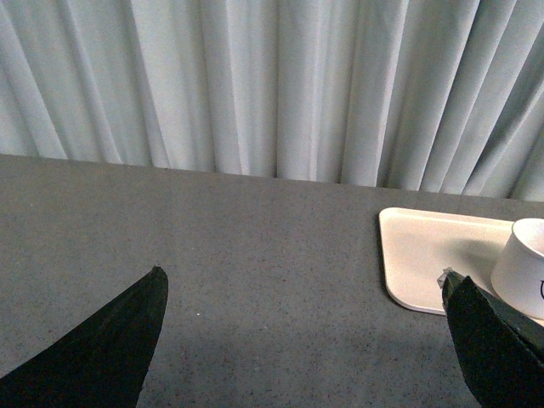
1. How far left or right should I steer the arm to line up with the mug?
264 mm to the right
